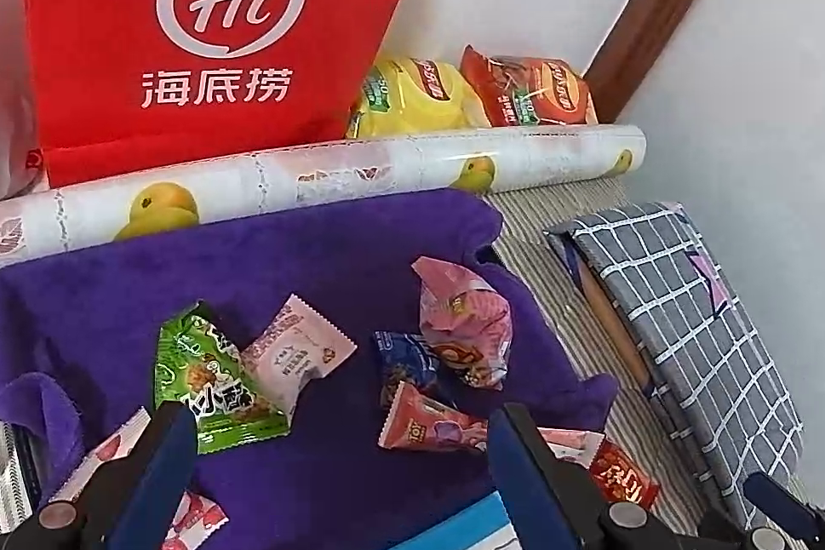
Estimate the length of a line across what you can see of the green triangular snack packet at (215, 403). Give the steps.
Physical size ≈ 7.3 cm
Opposite edges: (159, 331), (246, 443)
Size in pixels = √((246 − 159)² + (443 − 331)²) = 142 px
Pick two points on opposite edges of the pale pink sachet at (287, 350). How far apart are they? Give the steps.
Physical size ≈ 4.1 cm
Opposite edges: (265, 331), (318, 378)
Size in pixels = √((318 − 265)² + (378 − 331)²) = 71 px
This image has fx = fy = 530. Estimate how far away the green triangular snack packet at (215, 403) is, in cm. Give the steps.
Depth = focal length × physical size ÷ size in pixels = 530 × 7.3 ÷ 142 = 27.2 cm
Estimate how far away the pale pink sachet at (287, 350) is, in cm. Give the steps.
Depth = focal length × physical size ÷ size in pixels = 530 × 4.1 ÷ 71 = 30.6 cm
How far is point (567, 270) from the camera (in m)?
0.45
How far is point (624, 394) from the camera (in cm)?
38.0
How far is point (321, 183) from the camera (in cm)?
33.9
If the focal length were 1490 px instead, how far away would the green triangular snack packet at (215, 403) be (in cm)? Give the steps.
Depth = focal length × physical size ÷ size in pixels = 1490 × 7.3 ÷ 142 = 76.6 cm
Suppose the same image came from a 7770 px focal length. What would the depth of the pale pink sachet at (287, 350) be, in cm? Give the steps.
Depth = focal length × physical size ÷ size in pixels = 7770 × 4.1 ÷ 71 = 448.7 cm
